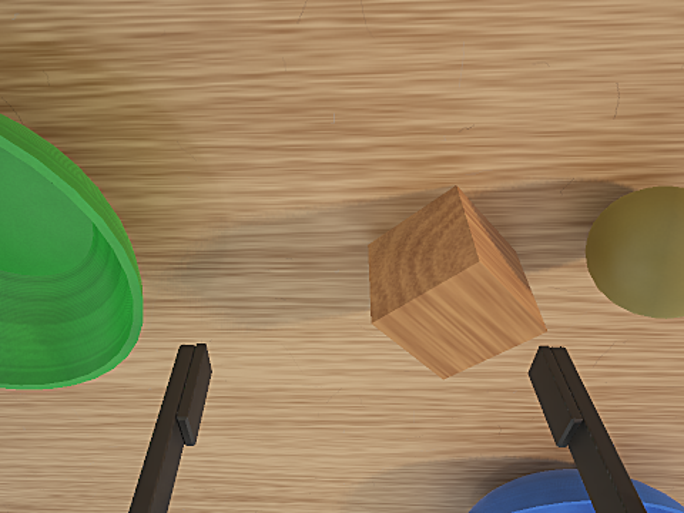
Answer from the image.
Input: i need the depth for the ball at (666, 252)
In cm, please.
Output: It's roughly 13.3 cm from the lens.
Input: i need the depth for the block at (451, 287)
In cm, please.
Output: It's roughly 13.7 cm from the lens.
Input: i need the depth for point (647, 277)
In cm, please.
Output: It's roughly 13.6 cm from the lens.
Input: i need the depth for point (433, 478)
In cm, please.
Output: It's roughly 29.1 cm from the lens.
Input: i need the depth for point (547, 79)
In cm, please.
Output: It's roughly 13.6 cm from the lens.
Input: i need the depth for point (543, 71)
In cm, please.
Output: It's roughly 13.5 cm from the lens.
